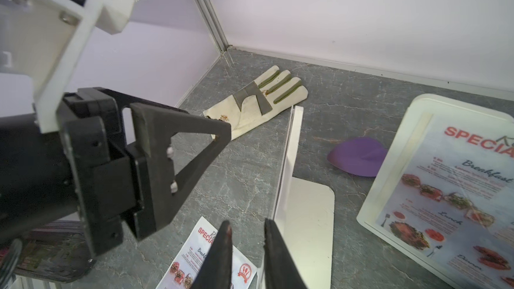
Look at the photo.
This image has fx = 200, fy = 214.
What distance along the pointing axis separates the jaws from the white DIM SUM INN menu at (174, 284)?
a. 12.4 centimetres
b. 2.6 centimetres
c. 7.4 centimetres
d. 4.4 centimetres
a.
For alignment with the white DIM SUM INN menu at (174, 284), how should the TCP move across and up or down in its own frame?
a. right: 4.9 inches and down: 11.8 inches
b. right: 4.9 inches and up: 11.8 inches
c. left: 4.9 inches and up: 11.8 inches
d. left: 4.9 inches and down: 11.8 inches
d.
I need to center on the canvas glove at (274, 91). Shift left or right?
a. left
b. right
b.
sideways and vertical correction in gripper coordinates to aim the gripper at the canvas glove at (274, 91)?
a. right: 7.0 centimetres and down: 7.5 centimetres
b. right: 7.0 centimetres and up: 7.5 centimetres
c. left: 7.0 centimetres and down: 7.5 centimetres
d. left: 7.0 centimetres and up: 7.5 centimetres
a.
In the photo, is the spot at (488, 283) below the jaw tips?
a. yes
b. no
a.
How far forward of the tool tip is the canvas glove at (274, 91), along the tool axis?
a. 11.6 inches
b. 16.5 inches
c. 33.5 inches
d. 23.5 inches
b.
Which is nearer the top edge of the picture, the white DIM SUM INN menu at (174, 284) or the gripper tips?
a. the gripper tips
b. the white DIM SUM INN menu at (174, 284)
a.
